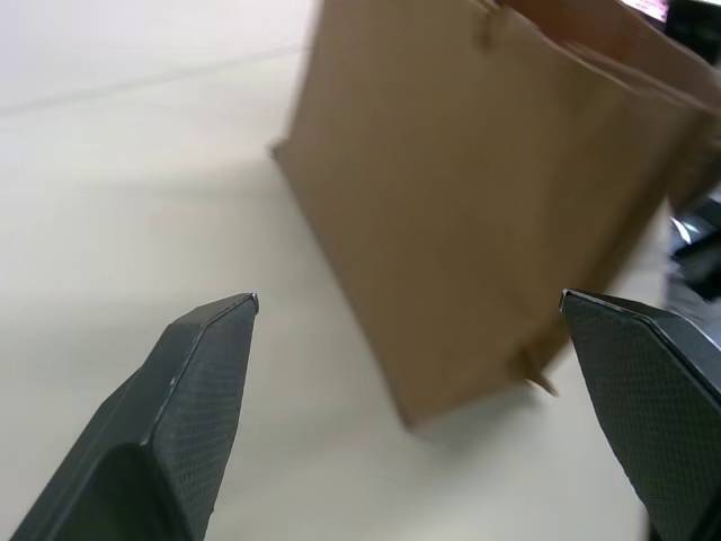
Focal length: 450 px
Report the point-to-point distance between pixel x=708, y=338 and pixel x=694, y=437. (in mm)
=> 16
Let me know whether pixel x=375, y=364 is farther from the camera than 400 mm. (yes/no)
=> no
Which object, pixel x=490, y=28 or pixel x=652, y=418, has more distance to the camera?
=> pixel x=490, y=28
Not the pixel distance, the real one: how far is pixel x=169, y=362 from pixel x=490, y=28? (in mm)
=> 130
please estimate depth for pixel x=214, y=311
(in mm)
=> 82
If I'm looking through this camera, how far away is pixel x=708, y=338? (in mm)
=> 67
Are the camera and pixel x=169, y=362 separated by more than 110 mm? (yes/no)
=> no
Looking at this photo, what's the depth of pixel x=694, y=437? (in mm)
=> 60
